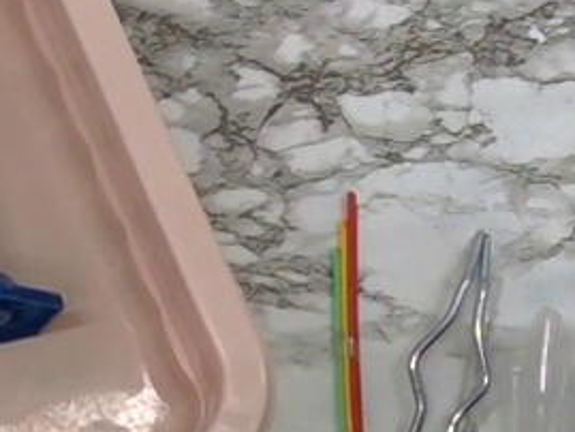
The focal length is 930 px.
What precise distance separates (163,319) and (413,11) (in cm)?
17.6

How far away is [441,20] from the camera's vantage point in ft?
1.412

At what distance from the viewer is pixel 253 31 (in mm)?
424

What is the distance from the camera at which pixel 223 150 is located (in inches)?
16.03

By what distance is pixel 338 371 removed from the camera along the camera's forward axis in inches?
15.02

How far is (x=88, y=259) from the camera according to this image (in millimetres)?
392

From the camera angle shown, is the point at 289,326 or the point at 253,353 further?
the point at 289,326

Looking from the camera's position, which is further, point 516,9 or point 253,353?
point 516,9

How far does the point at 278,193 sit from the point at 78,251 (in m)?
0.081

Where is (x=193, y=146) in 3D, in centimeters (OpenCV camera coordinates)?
(-3.6, -2.7, 40.7)

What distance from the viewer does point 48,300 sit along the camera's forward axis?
35.9cm

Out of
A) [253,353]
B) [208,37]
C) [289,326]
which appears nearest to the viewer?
[253,353]

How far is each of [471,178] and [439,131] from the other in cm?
2.5

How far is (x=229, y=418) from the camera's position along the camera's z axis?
0.233 m

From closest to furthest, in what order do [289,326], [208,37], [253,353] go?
[253,353], [289,326], [208,37]

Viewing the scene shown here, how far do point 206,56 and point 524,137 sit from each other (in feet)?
0.461

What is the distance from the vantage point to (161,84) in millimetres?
415

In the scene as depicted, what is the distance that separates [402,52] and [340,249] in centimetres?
9.6

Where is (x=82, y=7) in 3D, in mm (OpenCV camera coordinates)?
(-49, -52, 263)

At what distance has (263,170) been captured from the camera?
15.99 inches

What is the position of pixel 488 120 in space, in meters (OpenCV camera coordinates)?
(0.090, -0.043, 0.417)

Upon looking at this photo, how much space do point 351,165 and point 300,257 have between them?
0.152 ft
